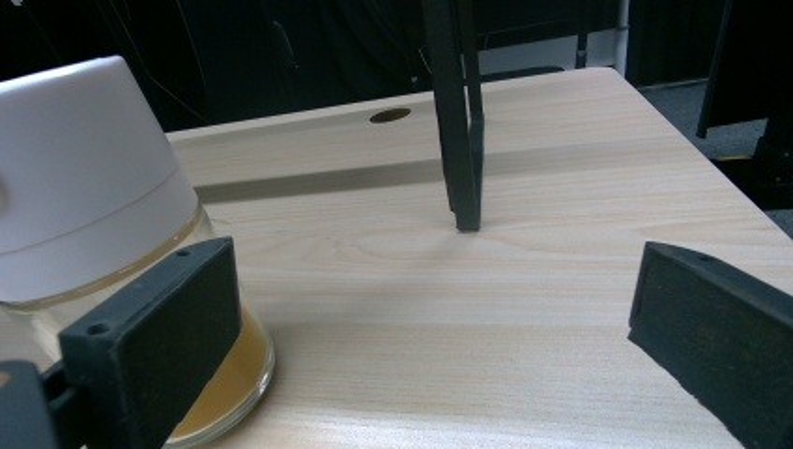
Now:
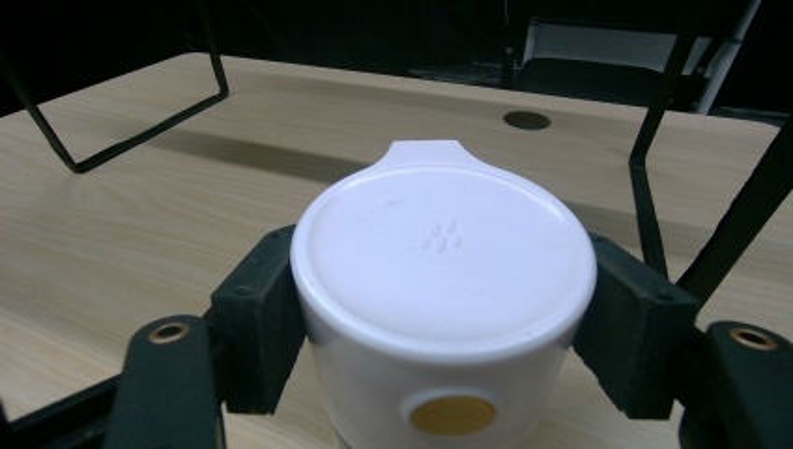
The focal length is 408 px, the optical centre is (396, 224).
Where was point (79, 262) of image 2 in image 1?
out of view
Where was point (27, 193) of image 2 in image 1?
out of view
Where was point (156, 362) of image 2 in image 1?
on the gripper
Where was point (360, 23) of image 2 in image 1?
[276, 100]
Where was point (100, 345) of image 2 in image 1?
out of view
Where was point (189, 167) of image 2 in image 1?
hidden
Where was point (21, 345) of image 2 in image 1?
out of view
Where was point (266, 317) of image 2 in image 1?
on the gripper
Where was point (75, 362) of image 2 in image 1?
out of view
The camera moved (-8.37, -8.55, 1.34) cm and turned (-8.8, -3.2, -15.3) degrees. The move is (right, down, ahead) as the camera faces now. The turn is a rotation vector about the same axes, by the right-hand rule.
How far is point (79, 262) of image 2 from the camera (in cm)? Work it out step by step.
Same point in image 1: out of view, so can't triangulate
Estimated depth ≈ 25.6 cm
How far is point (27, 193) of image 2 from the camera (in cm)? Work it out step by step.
Same point in image 1: out of view, so can't triangulate
Estimated depth ≈ 32.2 cm
